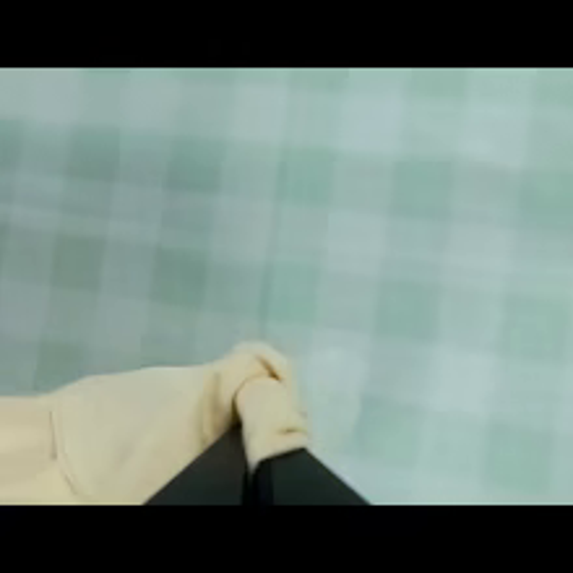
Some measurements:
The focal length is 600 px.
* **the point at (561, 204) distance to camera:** 40.1 centimeters.
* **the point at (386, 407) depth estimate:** 39.9 centimeters.
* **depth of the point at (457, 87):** 41.8 centimeters.
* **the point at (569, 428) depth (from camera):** 38.2 centimeters.
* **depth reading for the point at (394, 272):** 41.0 centimeters.
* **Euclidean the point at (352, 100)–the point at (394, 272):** 12.5 centimeters.
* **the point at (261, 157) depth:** 43.3 centimeters.
